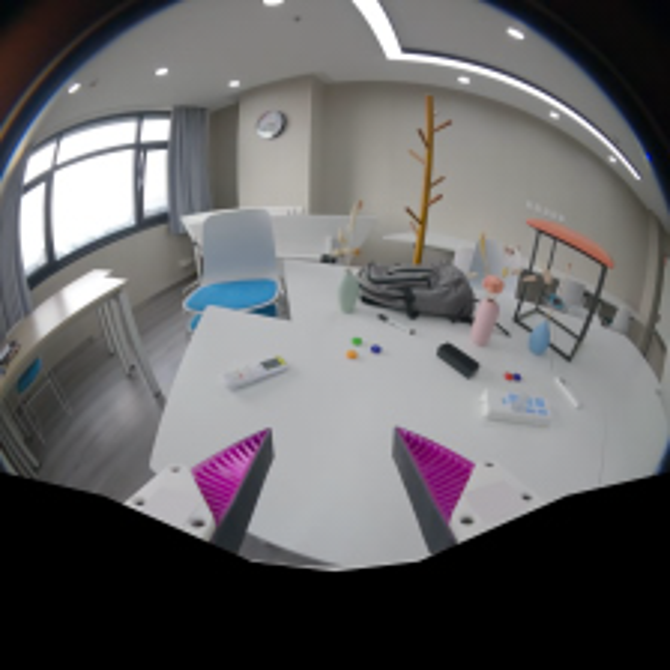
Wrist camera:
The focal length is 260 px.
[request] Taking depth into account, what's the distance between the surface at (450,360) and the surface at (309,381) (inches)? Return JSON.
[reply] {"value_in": 15.6}
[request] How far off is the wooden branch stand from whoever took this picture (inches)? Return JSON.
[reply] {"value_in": 46.6}
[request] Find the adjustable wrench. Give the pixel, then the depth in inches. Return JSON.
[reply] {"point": null, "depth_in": null}
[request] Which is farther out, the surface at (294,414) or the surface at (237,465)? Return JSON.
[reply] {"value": "surface at (294,414)"}
